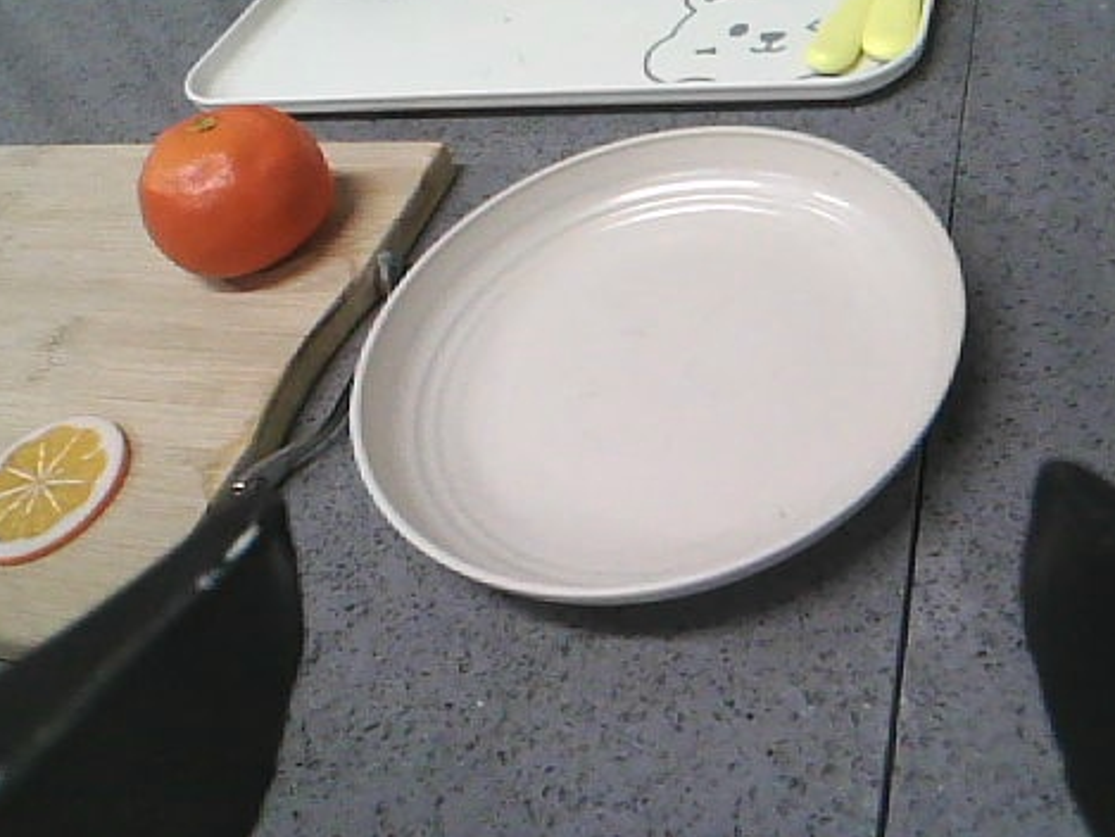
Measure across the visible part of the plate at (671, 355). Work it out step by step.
True span: about 19.0 cm
Edge pixels: (378, 506), (940, 225)
Apparent span = sqrt((940 - 378)^2 + (506 - 225)^2) = 628 px
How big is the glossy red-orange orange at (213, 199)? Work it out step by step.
True span: about 7.0 cm
Edge pixels: (148, 232), (316, 148)
Apparent span = sqrt((316 - 148)^2 + (232 - 148)^2) = 188 px
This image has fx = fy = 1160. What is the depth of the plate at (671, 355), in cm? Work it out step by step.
Distance from the camera = focal length * true span / apparent span = 1160 * 19.0 / 628 = 35.1 cm
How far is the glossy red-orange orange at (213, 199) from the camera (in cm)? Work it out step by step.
Distance from the camera = focal length * true span / apparent span = 1160 * 7.0 / 188 = 43.2 cm
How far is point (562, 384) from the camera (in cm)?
39.3
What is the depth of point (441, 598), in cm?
34.6
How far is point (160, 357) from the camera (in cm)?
44.3
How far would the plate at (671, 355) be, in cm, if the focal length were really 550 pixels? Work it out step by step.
Distance from the camera = focal length * true span / apparent span = 550 * 19.0 / 628 = 16.6 cm
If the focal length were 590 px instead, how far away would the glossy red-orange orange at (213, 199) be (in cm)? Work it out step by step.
Distance from the camera = focal length * true span / apparent span = 590 * 7.0 / 188 = 22.0 cm
